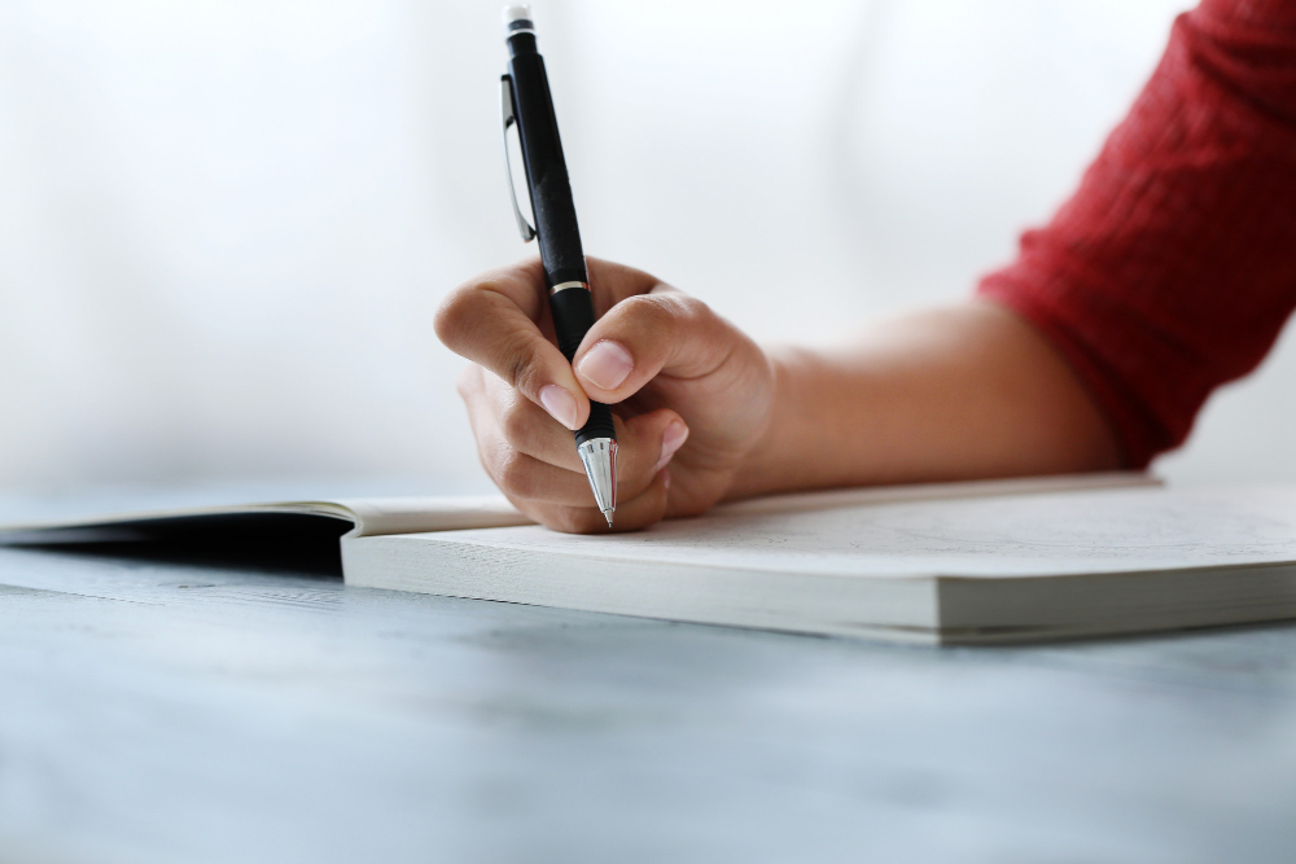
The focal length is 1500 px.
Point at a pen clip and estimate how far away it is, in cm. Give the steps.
Position in the image: (508, 165)
Edges: (502, 75), (522, 241)
Size in pixels = √((522 − 502)² + (241 − 75)²) = 167 px
True size ≈ 4.4 cm
Distance = focal length × true size / size in pixels = 1500 × 4.4 / 167 = 39.5 cm
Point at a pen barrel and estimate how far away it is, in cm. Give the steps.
Position in the image: (544, 169)
Edges: (519, 36), (568, 280)
Size in pixels = √((568 − 519)² + (280 − 36)²) = 249 px
True size ≈ 6.4 cm
Distance = focal length × true size / size in pixels = 1500 × 6.4 / 249 = 38.6 cm
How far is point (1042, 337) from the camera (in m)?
0.587
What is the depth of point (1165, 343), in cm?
57.3
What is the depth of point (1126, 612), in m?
0.293
